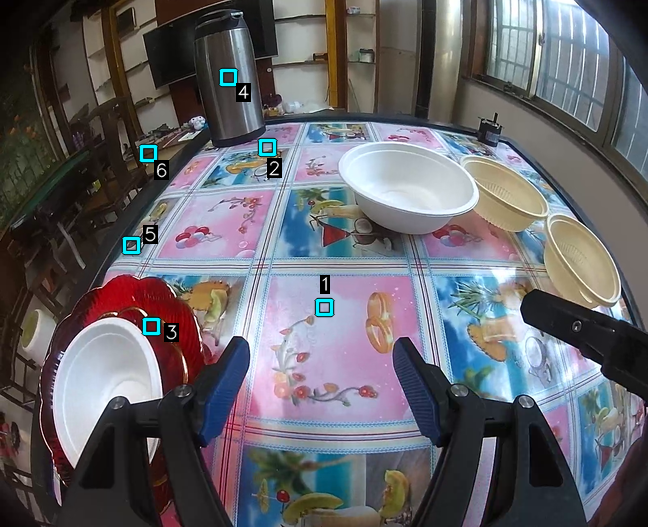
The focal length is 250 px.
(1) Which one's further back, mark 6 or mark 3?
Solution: mark 6
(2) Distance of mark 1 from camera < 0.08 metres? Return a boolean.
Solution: false
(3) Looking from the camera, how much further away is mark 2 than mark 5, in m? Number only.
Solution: 0.152
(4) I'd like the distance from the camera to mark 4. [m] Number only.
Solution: 0.341
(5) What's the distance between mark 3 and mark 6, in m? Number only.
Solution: 2.471
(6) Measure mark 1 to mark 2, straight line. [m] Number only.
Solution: 0.351
